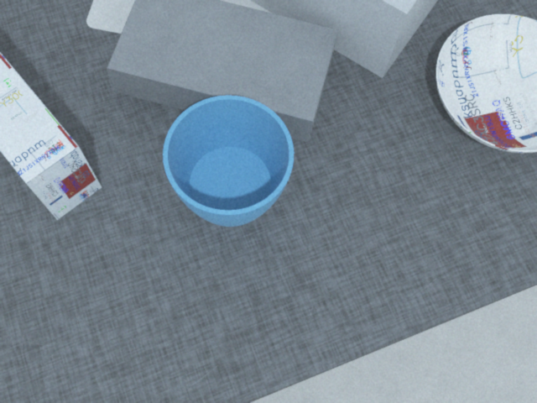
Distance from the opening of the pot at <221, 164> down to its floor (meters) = 0.067
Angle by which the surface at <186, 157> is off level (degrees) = 77
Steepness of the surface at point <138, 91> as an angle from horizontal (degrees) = 90
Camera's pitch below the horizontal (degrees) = 70
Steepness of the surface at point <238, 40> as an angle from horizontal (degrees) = 0
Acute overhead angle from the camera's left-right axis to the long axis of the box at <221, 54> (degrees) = 15
